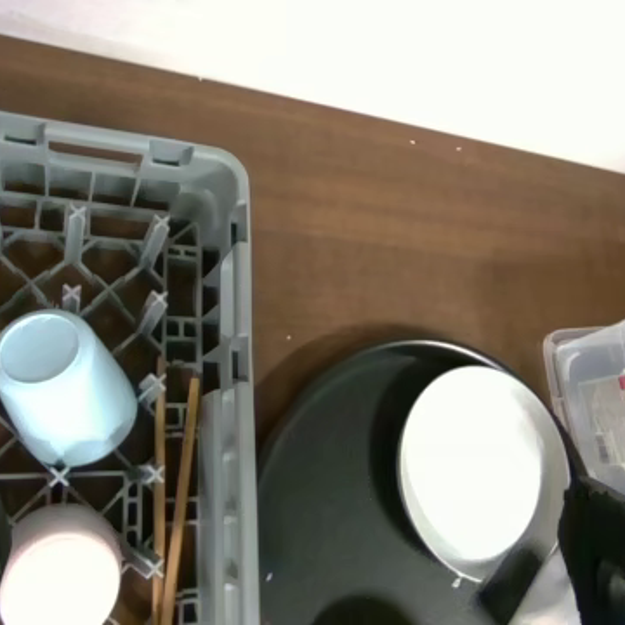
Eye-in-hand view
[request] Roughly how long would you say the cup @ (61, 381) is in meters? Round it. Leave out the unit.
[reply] 0.09
